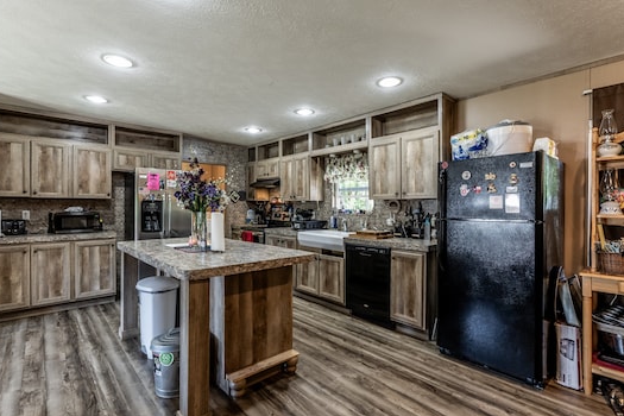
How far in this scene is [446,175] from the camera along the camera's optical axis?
287cm

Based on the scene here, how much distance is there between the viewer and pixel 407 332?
335 cm

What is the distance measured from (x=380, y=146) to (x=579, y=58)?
189cm

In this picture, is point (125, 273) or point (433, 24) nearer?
point (433, 24)

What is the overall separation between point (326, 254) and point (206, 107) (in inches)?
90.6

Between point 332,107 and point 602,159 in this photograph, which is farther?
point 332,107

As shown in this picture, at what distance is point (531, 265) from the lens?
2.35m

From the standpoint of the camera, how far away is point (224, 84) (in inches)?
125

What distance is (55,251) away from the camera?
3.89m

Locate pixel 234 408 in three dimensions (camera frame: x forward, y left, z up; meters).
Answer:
(2.07, 0.50, -1.30)

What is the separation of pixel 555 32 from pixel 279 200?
4.11 meters

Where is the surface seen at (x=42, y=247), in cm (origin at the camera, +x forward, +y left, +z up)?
(379, 319, -47)

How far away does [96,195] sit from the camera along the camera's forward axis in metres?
4.37

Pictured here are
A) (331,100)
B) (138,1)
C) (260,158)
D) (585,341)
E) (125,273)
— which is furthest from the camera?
(260,158)

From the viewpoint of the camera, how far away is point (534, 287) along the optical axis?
92.0 inches

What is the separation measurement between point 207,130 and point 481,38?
3814mm

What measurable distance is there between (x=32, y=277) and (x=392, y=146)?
446cm

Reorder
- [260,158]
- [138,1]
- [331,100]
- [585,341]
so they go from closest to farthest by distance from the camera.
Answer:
1. [138,1]
2. [585,341]
3. [331,100]
4. [260,158]

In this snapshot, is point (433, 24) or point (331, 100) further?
point (331, 100)

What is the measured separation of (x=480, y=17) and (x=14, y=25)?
3004mm

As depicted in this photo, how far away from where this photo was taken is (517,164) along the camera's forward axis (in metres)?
2.44

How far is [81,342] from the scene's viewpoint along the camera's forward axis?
9.93ft

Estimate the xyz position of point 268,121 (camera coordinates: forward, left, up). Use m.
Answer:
(4.52, 0.61, 1.19)
